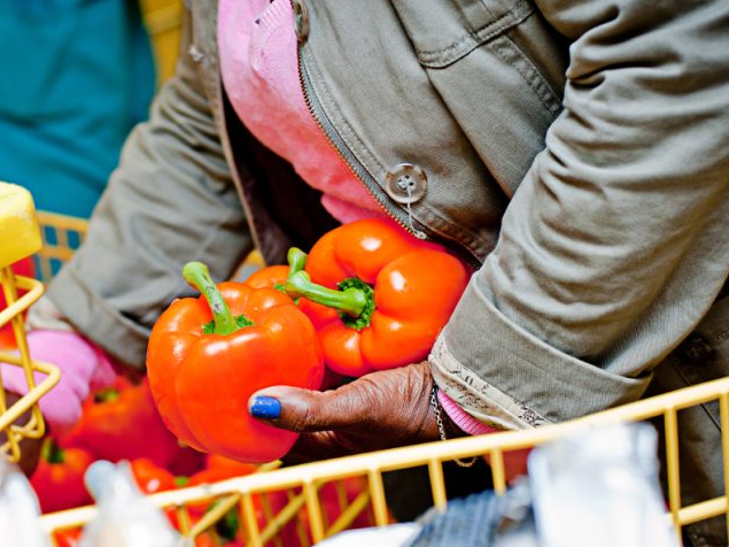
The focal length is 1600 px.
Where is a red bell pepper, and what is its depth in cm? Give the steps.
Location: (230, 364)
Edge pixels: (219, 454), (237, 284)
Size in the image = sqrt((237 - 219)^2 + (454 - 284)^2) = 171 px
Actual size ≈ 9.8 cm
Distance from the camera = focal length * actual size / size in the image = 1600 * 9.8 / 171 = 91.7 cm
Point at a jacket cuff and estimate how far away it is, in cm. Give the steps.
Location: (518, 372)
Edge pixels: (435, 344), (636, 399)
Size in the image = sqrt((636 - 435)^2 + (399 - 344)^2) = 208 px
Actual size ≈ 11.1 cm
Distance from the camera = focal length * actual size / size in the image = 1600 * 11.1 / 208 = 85.4 cm
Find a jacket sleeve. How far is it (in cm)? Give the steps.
Location: (156, 220)
Edge pixels: (105, 347), (189, 14)
Size in the image = sqrt((189 - 105)^2 + (347 - 14)^2) = 343 px
Actual size ≈ 23.8 cm
Distance from the camera = focal length * actual size / size in the image = 1600 * 23.8 / 343 = 111.0 cm
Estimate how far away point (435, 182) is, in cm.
89.2
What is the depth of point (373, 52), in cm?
87.8
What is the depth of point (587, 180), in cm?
80.3
